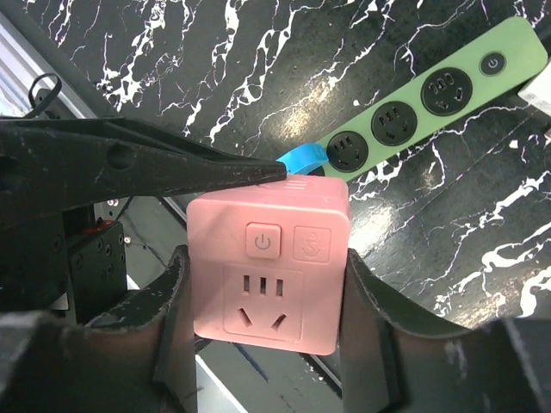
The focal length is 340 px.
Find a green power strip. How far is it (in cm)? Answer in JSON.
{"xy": [508, 55], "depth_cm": 24.4}
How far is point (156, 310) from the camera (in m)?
0.082
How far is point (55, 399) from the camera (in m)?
0.029
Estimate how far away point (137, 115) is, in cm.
41.0
